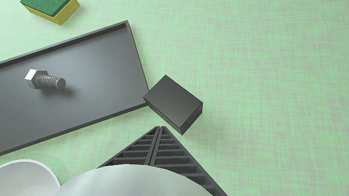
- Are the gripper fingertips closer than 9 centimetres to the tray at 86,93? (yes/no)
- no
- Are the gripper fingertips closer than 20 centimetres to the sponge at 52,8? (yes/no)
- no
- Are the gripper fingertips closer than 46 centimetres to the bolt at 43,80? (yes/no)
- yes
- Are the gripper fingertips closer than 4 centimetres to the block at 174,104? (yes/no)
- no
